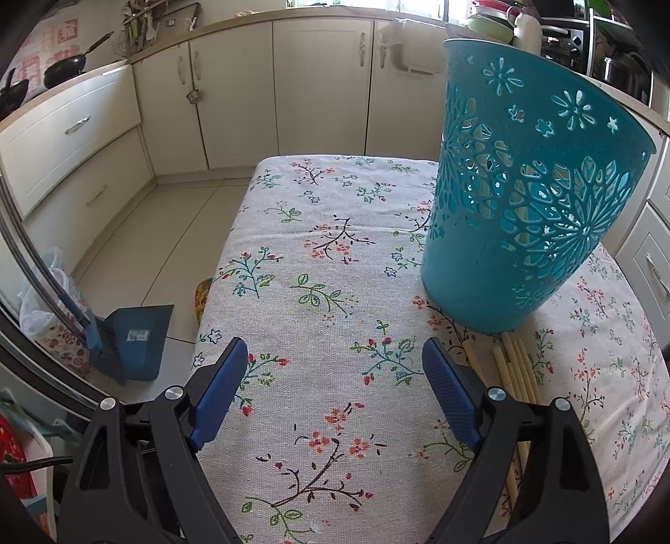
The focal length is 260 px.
(1) Distance of the point at (375,319) from the lens in centimeters? Answer in JSON.
Solution: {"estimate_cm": 15.6}
(2) Which is the more faraway one, the point at (155,379) or the point at (336,382)? Answer in JSON.
Solution: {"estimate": "point at (155,379)"}
(3) what is distance of the point at (225,185) to the camera
(Unit: centimeters) Answer in JSON.
Solution: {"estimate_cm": 109.6}
(4) What's the depth of the point at (444,117) in this frame in centimeters? Answer in JSON.
Solution: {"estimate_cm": 10.9}
(5) Please report the distance between the lens and the point at (226,135). (Unit: centimeters) Answer in JSON.
Solution: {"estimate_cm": 94.7}
(6) Check whether the distance from the camera to the point at (168,121) is below 170 cm. Answer in JSON.
Solution: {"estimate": true}
